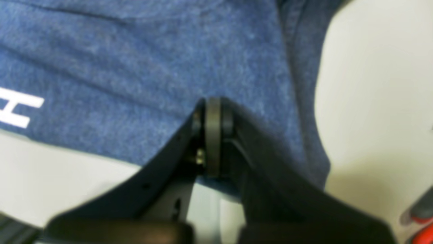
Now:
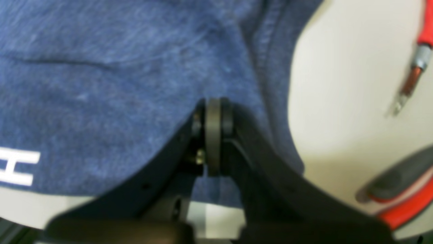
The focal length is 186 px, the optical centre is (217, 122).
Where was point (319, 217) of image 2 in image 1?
on the gripper
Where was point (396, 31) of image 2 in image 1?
out of view
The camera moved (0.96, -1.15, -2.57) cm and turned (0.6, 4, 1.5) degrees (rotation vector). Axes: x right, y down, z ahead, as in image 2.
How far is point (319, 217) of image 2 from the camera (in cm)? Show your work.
Match in image 1: it moves with the camera, so can't triangulate
Depth by eye ≈ 4.8 cm
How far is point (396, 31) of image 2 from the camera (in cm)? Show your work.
Match in image 1: out of view, so can't triangulate
Depth by eye ≈ 12.4 cm
